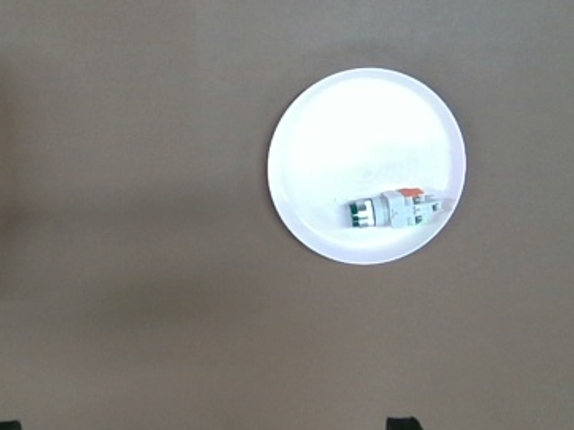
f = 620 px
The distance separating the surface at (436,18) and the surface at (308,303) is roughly 29.9 centimeters.
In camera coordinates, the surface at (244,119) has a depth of 58.6 centimeters.
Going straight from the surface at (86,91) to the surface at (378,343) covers 38.2 centimeters.
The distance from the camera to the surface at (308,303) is 62.2 centimeters.
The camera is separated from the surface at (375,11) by 57.1 centimeters.
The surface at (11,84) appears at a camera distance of 57.3 centimeters.
